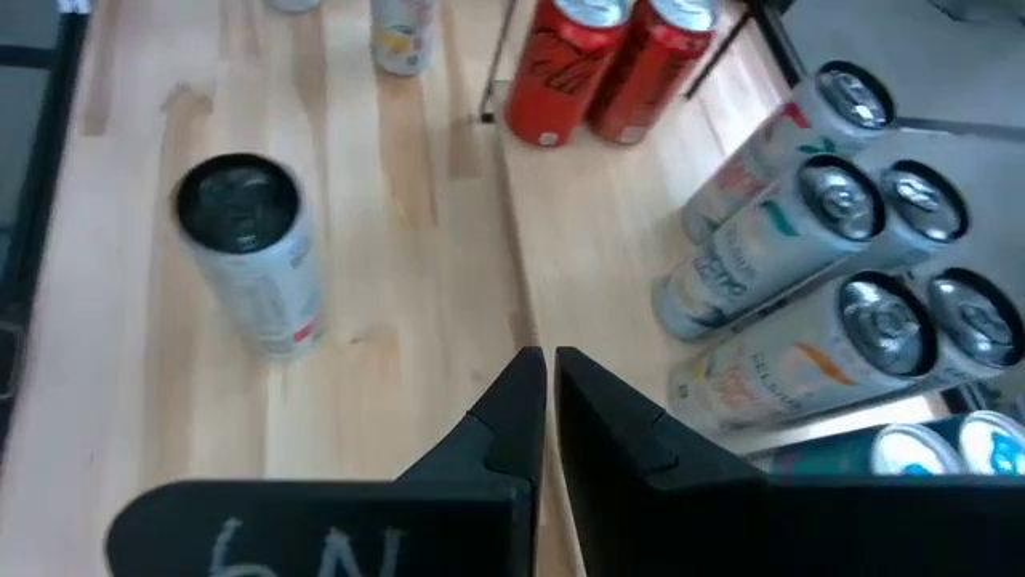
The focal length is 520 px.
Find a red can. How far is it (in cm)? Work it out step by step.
Pixel: (578, 26)
Endpoints: (523, 54), (599, 78)
Span in pixels = √((599 − 523)² + (78 − 54)²) = 80 px
Actual span ≈ 5.6 cm
Depth = focal length × actual span / span in pixels = 520 × 5.6 / 80 = 36.4 cm
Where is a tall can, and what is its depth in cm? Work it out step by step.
Pixel: (241, 209)
Endpoints: (205, 277), (311, 231)
Span in pixels = √((311 − 205)² + (277 − 231)²) = 116 px
Actual span ≈ 5.4 cm
Depth = focal length × actual span / span in pixels = 520 × 5.4 / 116 = 24.2 cm
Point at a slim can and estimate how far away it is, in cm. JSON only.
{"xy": [841, 350], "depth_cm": 23.6}
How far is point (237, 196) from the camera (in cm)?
23.8
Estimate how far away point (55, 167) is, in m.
0.38
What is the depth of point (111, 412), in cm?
32.2
